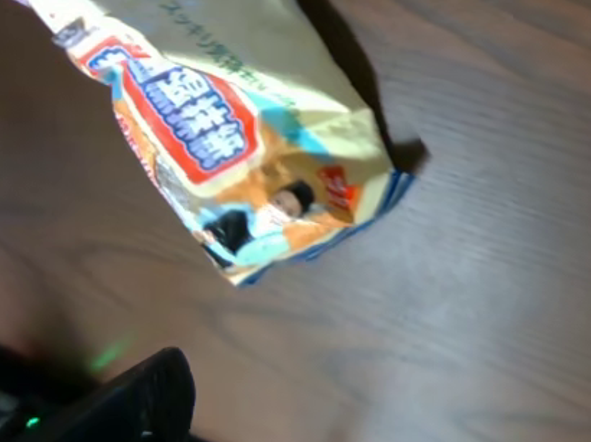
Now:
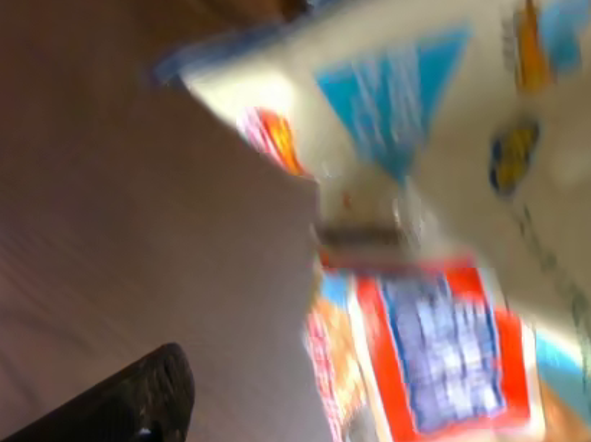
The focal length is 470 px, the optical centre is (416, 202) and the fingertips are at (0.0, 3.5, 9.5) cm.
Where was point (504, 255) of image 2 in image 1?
[153, 28]
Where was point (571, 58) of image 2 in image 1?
out of view
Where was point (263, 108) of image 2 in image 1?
out of view
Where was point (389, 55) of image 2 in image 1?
out of view
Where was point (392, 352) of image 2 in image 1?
[157, 117]
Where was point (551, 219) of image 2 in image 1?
[200, 6]
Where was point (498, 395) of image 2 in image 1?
[243, 137]
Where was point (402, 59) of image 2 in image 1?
out of view
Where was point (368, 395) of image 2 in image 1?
[158, 151]
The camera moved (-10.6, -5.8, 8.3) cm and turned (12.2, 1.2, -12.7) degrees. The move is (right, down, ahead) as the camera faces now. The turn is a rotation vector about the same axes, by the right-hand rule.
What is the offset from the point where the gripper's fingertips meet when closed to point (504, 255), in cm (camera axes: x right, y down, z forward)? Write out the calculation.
In image 1: (153, 28)
Lens distortion: small
With the camera's turn undone = (153, 28) rotated by (-12.2, -1.2, 12.7) degrees = (189, 82)
Shift in x = 189 - 504 = -315 px
Pixels from centre = 189 - 416 = -227 px
Depth = (focal length * move right - pixels from centre * move ahead) / shift = (470 * (-10.6) - (-227) * 8.3) / (-315) = (-4982 - (-1884.1)) / (-315) = -3097.9 / (-315) = 9.8 cm
Right of the camera = (x - centre x) * depth / focal length = (504 - 416) * 9.8 / 470 = 1.8 cm
Down from the camera = (y - centre y) * depth / focal length = (255 - 202) * 9.8 / 470 = 1.1 cm
From the fingertips = (right, down, depth) - fingertips = (1.8, 1.1, 9.8) - (0.0, 3.5, 9.5) = (1.8, -2.4, 0.3) cm
Is that point where the fingertips would close? no
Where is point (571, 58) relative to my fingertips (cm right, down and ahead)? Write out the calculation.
In image 1: out of view, so can't triangulate
Depth ≈ 8.6 cm
Right of the camera = (x - centre x) * depth / focal length = (571 - 416) * 8.6 / 470 = 2.8 cm
Down from the camera = (y - centre y) * depth / focal length = (58 - 202) * 8.6 / 470 = -2.6 cm
From the fingertips = (right, down, depth) - fingertips = (2.8, -2.6, 8.6) - (0.0, 3.5, 9.5) = (2.8, -6.1, -0.9) cm
Is that point where the fingertips would close? no
